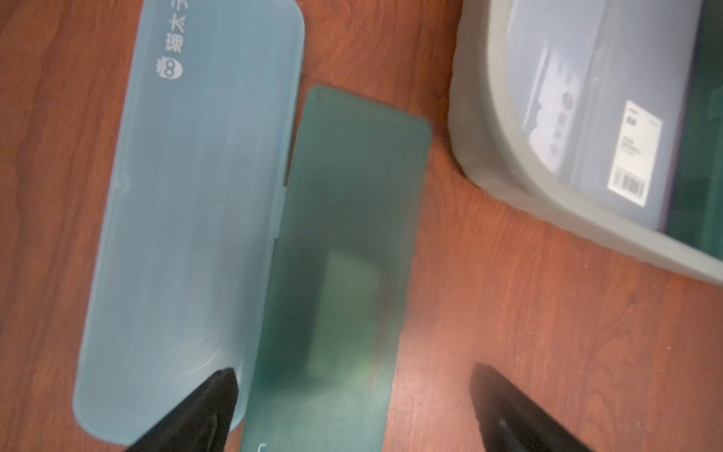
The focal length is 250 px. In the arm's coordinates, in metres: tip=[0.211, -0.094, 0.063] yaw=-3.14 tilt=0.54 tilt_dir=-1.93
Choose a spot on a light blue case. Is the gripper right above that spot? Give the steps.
Light blue case: pixel (189, 232)
Where the gripper would land: (343, 343)
Offset right in the picture ≈ -0.073 m
Offset up in the picture ≈ 0.051 m
Picture right, in the arm's axes = (cos(yaw), sin(yaw)) = (cos(-3.14), sin(-3.14)) = (-1.000, -0.002)
Picture up, in the arm's axes = (-sin(yaw), cos(yaw)) = (0.002, -1.000)
Move = offset right * picture right + offset up * picture up = -0.073 * (-1.000, -0.002) + 0.051 * (0.002, -1.000) = (0.073, -0.051) m
Goal = tip + move = (0.211, -0.094) + (0.073, -0.051) = (0.284, -0.145) m
Length of the move = sqrt(0.073^2 + (-0.051)^2) = 0.089 m
Lined up (within 0.02 m)? 0.089 >= 0.02, so no
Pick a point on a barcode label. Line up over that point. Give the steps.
Barcode label: pixel (638, 138)
Where the gripper would land: (343, 343)
Offset right in the picture ≈ 0.185 m
Offset up in the picture ≈ 0.107 m
Picture right, in the arm's axes = (cos(yaw), sin(yaw)) = (cos(-3.14), sin(-3.14)) = (-1.000, -0.002)
Picture up, in the arm's axes = (-sin(yaw), cos(yaw)) = (0.002, -1.000)
Move = offset right * picture right + offset up * picture up = 0.185 * (-1.000, -0.002) + 0.107 * (0.002, -1.000) = (-0.185, -0.107) m
Goal = tip + move = (0.211, -0.094) + (-0.185, -0.107) = (0.026, -0.201) m
Length of the move = sqrt((-0.185)^2 + (-0.107)^2) = 0.214 m
Already lined up (within 0.02 m)? 0.214 >= 0.02, so no
